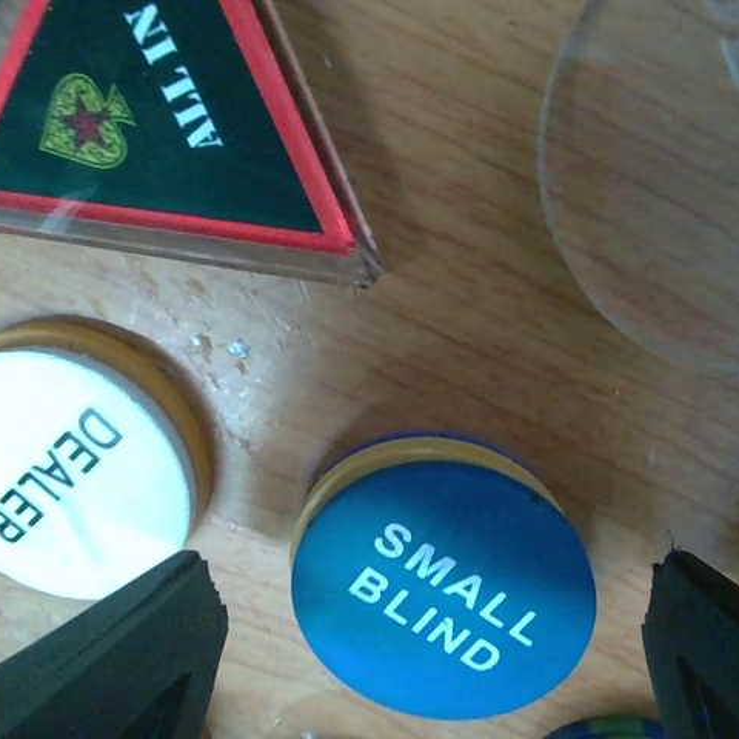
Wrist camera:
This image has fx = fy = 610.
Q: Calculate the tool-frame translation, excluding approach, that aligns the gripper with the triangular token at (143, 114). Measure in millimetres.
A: Left by 40 mm; up by 68 mm.
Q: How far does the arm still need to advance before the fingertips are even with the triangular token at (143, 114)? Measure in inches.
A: 0.7 in.
